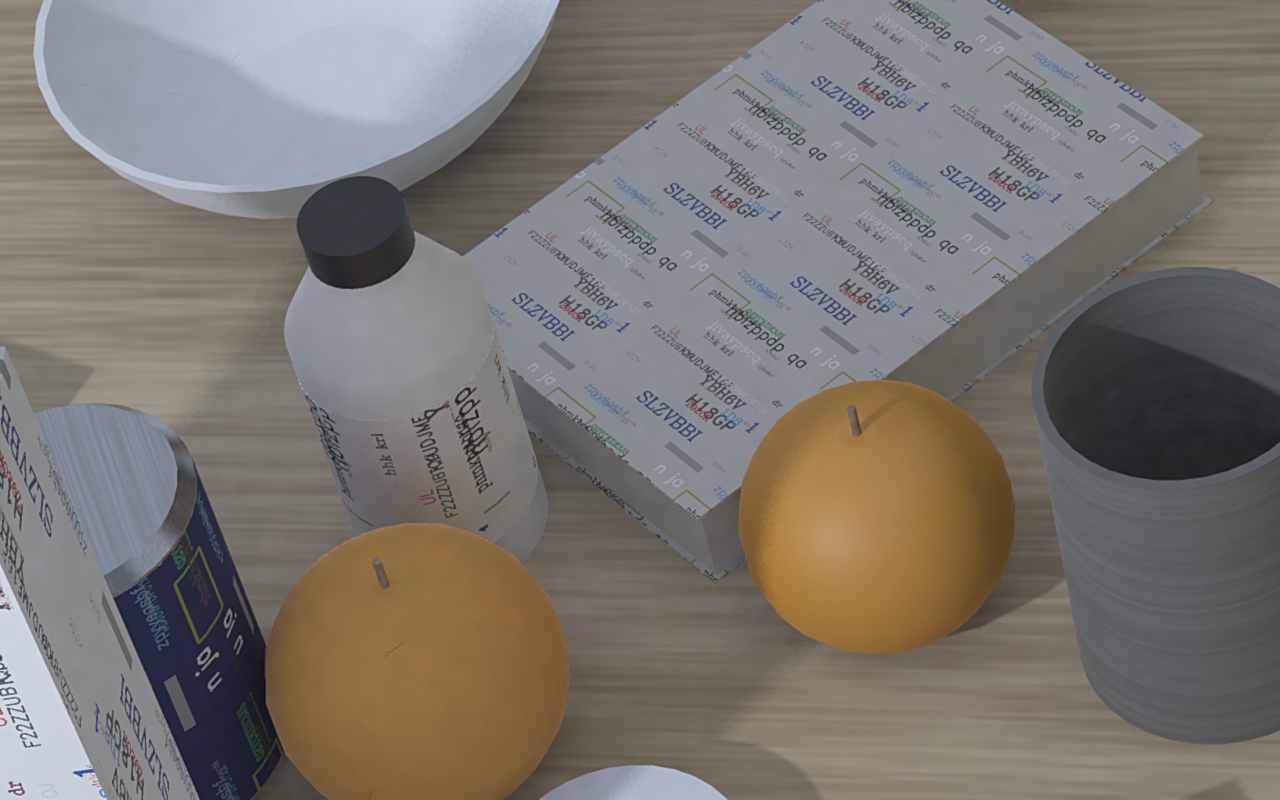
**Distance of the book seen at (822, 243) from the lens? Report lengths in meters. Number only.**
1.33

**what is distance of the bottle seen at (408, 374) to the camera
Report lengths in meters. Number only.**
1.24

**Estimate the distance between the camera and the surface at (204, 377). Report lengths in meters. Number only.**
1.38

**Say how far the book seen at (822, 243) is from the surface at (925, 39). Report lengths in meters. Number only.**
0.09

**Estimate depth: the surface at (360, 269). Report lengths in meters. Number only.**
1.23

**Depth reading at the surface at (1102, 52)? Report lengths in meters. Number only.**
1.40

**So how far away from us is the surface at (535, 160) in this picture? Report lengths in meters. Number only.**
1.42

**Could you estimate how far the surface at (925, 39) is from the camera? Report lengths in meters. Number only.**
1.38

